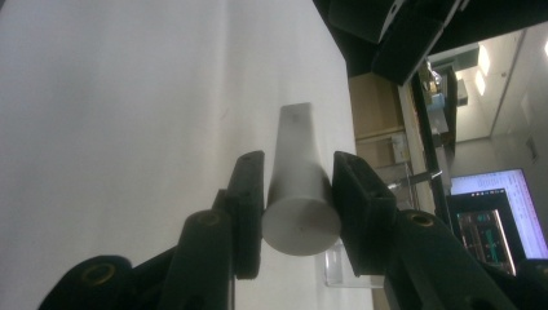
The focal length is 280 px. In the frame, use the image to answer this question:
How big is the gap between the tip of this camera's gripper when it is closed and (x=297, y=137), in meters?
0.015

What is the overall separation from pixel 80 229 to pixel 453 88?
10.700 ft

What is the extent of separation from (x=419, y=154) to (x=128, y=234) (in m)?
1.690

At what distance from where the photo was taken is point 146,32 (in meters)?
0.160

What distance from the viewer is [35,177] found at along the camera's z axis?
0.102m

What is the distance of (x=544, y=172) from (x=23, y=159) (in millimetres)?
4519

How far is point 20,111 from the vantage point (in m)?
0.102

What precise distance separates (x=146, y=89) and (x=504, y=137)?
15.121ft

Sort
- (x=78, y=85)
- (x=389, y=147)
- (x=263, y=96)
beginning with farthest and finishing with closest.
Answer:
(x=389, y=147) → (x=263, y=96) → (x=78, y=85)

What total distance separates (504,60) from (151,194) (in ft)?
14.499

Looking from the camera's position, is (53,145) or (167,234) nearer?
(53,145)

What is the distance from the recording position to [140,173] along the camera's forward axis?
0.459 ft

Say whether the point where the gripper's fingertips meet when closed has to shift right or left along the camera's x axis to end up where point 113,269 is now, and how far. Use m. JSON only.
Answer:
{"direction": "left", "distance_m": 0.040}

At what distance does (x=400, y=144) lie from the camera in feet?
5.429

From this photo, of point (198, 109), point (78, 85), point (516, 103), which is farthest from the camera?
point (516, 103)

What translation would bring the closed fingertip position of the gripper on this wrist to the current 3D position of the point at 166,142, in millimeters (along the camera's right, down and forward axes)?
(-69, -13, 45)

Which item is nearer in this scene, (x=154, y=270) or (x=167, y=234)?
(x=154, y=270)

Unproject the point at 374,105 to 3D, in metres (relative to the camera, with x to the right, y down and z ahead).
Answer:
(0.657, -0.324, 1.830)

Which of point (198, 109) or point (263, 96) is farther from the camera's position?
point (263, 96)

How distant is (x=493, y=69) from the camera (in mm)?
3521

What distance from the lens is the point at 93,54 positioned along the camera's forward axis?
130 millimetres

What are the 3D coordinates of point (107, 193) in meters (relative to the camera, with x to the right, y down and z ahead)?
(-0.073, 0.017, 0.124)

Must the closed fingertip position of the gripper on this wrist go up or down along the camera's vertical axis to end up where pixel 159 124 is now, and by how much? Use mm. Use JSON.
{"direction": "up", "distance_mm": 23}

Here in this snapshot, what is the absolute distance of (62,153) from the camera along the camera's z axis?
0.111 meters

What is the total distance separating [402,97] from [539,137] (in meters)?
2.864

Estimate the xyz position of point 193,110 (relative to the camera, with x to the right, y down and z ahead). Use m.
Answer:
(-0.052, -0.029, 0.181)

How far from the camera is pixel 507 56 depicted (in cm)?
328.9
